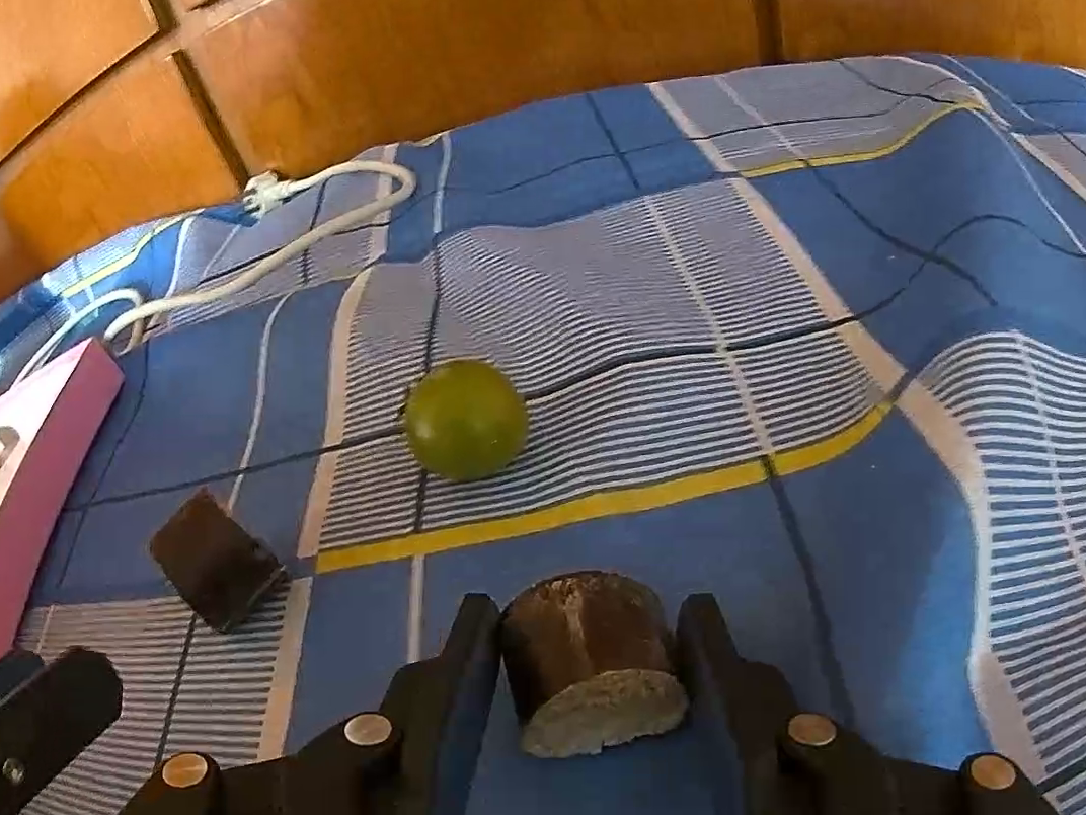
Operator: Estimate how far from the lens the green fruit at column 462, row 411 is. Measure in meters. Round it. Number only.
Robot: 0.16
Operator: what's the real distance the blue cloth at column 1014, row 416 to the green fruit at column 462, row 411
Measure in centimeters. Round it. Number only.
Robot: 14
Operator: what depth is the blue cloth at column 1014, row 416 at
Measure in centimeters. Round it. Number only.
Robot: 12
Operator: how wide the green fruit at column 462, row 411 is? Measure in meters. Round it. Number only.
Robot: 0.03
